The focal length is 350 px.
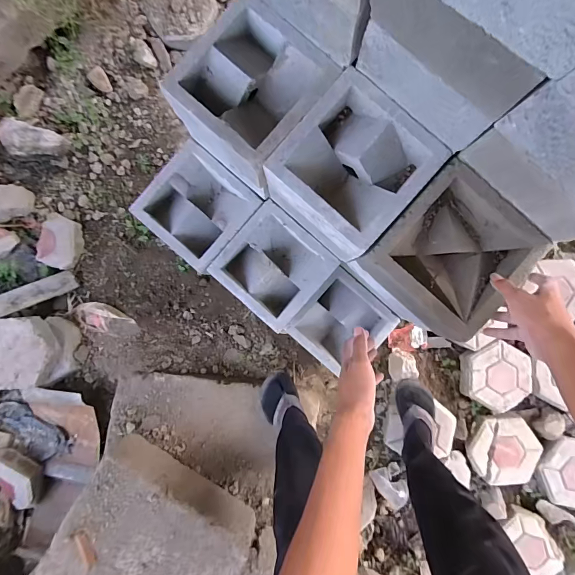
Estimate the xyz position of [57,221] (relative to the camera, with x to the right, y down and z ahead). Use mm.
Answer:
(-709, -204, 1092)

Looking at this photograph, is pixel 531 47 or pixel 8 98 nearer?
pixel 531 47

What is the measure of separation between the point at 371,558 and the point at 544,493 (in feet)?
1.865

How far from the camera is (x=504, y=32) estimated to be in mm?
312

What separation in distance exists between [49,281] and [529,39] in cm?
122.1

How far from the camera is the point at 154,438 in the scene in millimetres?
998

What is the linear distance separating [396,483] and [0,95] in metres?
1.660

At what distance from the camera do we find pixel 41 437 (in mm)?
1105

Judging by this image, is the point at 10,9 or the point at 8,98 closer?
the point at 10,9

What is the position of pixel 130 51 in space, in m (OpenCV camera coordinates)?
(-0.485, -0.730, 1.095)

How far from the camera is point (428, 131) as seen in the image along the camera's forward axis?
51.6 centimetres

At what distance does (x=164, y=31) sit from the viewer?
107.5cm

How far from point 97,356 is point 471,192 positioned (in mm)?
1083

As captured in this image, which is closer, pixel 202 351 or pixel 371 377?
pixel 371 377

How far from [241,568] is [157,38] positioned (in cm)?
148.2

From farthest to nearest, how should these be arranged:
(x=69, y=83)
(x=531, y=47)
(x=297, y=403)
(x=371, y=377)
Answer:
(x=69, y=83), (x=297, y=403), (x=371, y=377), (x=531, y=47)

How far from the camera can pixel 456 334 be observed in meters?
0.529

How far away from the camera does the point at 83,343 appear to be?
1.083 metres

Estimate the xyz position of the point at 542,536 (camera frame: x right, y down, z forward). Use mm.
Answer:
(775, 756, 1075)

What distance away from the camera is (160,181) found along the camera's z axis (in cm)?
74.6

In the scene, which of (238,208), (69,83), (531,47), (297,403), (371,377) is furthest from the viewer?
(69,83)

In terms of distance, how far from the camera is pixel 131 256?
112.7 centimetres

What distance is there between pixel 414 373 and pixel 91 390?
97.8cm
